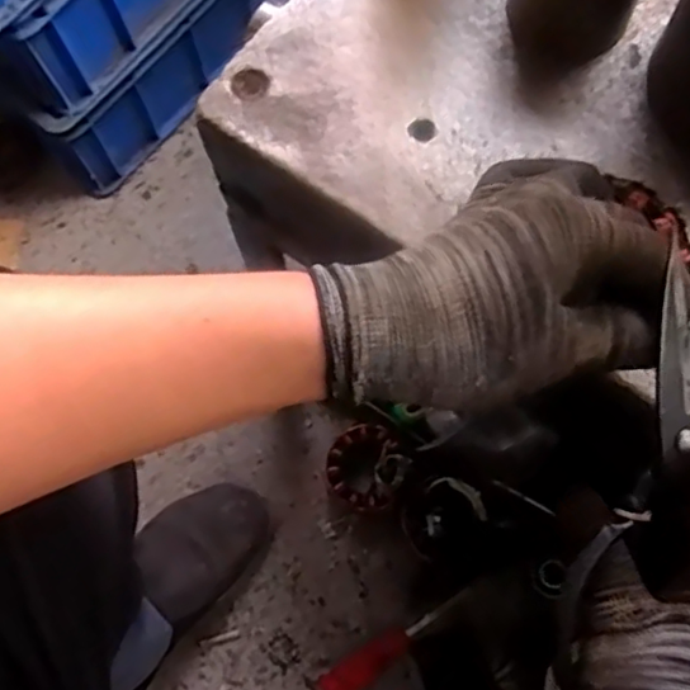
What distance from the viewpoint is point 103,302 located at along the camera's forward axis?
0.280 m

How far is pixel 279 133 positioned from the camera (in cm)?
42.7

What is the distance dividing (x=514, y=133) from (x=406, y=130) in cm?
6.0

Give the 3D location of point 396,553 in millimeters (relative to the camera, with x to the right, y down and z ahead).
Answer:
(53, 214, 774)

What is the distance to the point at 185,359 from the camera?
278 millimetres

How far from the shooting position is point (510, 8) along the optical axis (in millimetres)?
438

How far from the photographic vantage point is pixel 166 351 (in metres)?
0.276

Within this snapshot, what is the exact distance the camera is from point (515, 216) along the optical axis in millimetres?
291

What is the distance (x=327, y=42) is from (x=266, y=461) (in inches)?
19.17

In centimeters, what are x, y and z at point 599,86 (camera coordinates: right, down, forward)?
(14.2, -14.4, 42.6)

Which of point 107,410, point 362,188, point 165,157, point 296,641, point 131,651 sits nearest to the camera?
point 107,410

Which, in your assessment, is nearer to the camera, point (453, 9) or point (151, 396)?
point (151, 396)

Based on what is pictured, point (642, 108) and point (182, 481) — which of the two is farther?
point (182, 481)

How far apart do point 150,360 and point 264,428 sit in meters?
0.566

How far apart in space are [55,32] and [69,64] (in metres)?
0.039

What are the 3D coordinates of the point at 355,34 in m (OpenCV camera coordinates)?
(0.006, -0.181, 0.445)

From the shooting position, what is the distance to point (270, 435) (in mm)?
829

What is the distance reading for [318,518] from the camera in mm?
794

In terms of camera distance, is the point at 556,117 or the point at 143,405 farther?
the point at 556,117

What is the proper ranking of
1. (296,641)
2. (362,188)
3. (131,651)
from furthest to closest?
(296,641) > (131,651) > (362,188)

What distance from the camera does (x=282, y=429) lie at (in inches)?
32.60

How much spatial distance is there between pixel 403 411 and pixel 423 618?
20.7 centimetres

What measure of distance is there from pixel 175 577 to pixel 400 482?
9.36 inches
